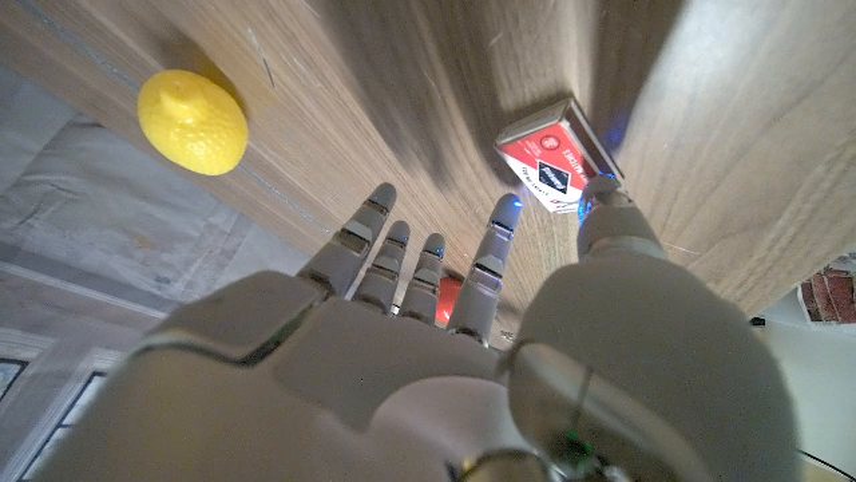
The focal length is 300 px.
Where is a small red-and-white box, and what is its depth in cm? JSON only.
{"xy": [551, 149], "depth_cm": 12.9}
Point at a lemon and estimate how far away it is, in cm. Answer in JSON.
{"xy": [189, 111], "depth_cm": 18.2}
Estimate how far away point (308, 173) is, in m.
0.290
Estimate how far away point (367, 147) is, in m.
0.209
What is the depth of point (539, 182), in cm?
15.0
